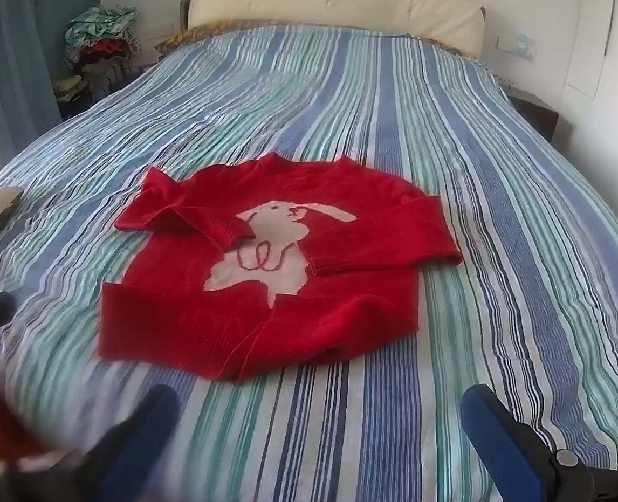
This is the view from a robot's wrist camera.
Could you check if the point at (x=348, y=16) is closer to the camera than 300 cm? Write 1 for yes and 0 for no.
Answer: 1
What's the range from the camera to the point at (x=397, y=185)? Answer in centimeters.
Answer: 52.0
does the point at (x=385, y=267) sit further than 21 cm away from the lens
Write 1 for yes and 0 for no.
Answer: 1
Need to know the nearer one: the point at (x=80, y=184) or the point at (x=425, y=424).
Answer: point at (x=425, y=424)
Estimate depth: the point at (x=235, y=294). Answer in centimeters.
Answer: 35.9
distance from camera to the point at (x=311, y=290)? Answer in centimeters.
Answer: 36.0
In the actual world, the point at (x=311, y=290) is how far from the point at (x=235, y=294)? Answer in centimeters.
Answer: 8.3
